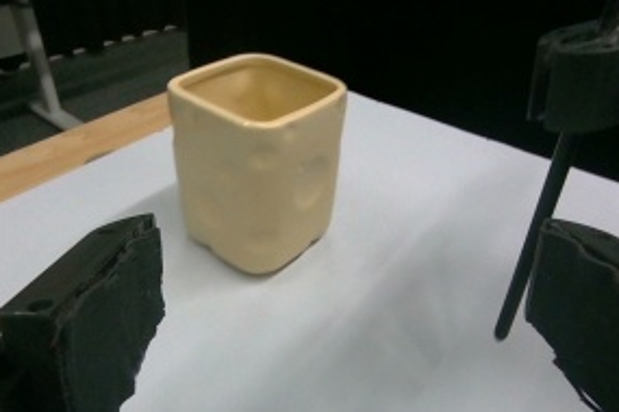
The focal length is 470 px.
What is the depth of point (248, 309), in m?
0.284
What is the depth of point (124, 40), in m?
2.266
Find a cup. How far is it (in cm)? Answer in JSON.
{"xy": [259, 107], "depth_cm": 32.2}
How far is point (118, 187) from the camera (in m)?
0.370
